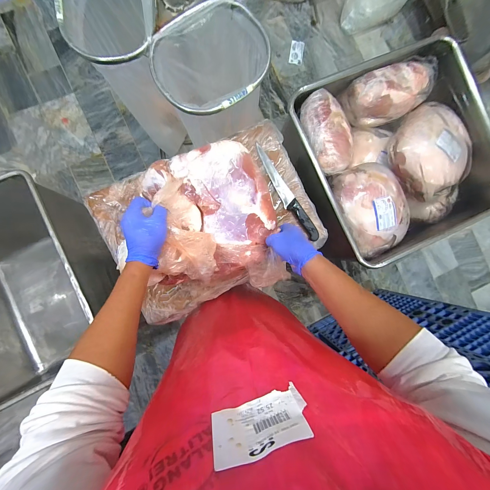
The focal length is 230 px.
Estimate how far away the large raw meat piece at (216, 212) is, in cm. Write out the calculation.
Opposite edges: (208, 144), (208, 279)
Actual span ≈ 29.4 cm
Apparent span = 279 − 144 = 135 px
Distance = focal length × actual span / apparent span = 230 × 29.4 / 135 = 50.1 cm
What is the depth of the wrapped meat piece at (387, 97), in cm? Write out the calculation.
Opposite edges: (339, 103), (437, 66)
Actual span ≈ 38.7 cm
Apparent span = √((437 − 339)² + (103 − 66)²) = 105 px
Distance = focal length × actual span / apparent span = 230 × 38.7 / 105 = 84.8 cm
